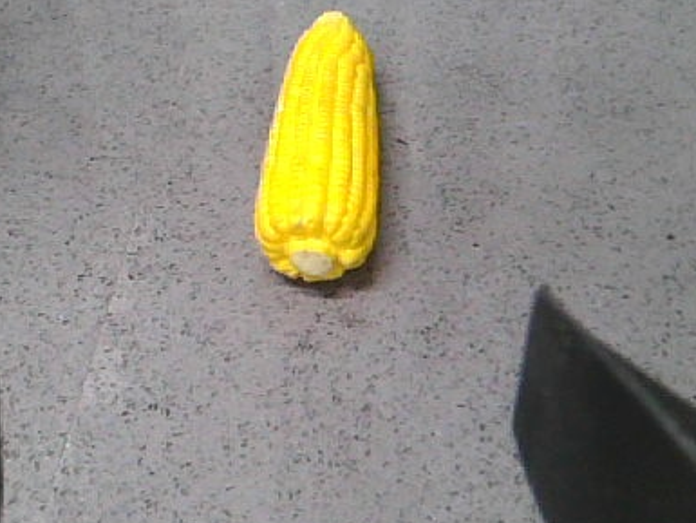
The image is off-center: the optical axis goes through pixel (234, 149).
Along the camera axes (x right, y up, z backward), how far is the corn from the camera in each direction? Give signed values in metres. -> (0.032, -0.028, -0.352)
